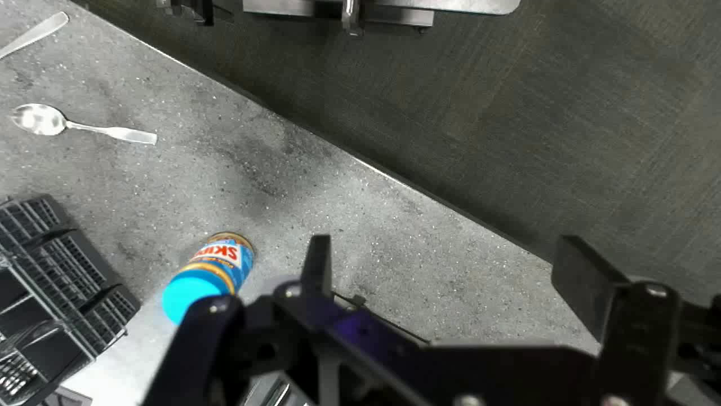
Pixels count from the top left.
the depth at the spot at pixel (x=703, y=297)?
66.5 inches
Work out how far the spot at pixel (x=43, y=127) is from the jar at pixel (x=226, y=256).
11.2 inches
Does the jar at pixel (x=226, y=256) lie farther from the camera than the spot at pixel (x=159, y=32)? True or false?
False
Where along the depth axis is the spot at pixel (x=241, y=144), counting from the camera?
21.4 inches
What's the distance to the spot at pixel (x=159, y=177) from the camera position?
21.9 inches
